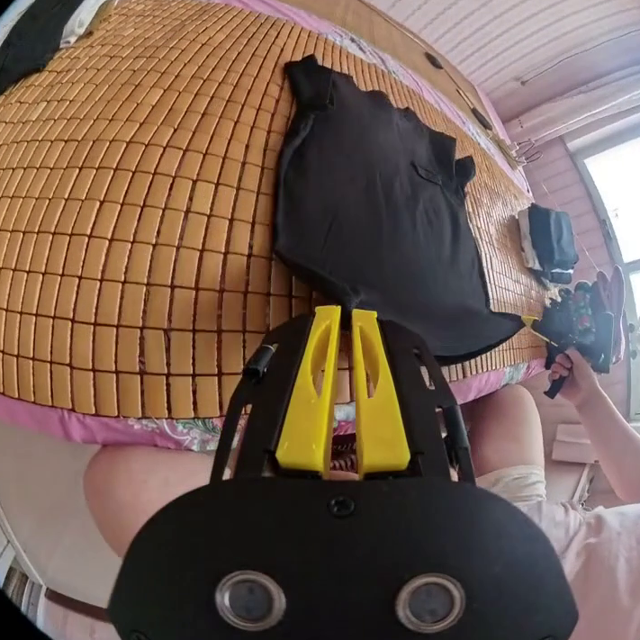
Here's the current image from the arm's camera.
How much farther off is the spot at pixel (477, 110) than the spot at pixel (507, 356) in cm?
Around 31.5 cm

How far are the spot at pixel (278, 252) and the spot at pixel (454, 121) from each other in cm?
Around 89.2 cm

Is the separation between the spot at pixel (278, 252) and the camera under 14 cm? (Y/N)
N

